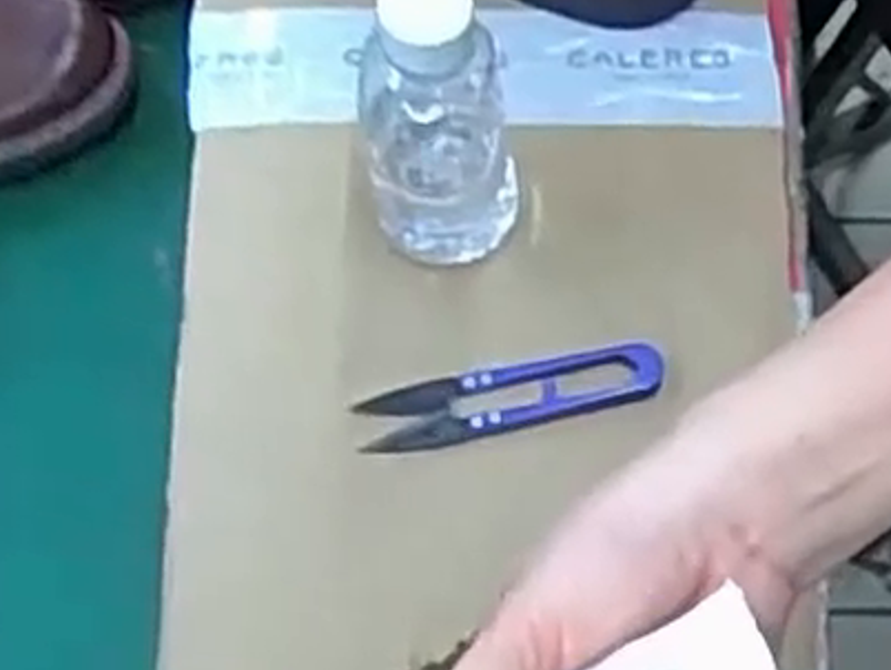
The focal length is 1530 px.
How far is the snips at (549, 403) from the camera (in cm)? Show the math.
Edge pixels: (367, 443), (666, 374)
True span ≈ 12.0 cm
Span in pixels = √((666 - 367)² + (443 - 374)²) = 307 px
Distance from the camera = focal length × true span / span in pixels = 1530 × 12.0 / 307 = 59.8 cm
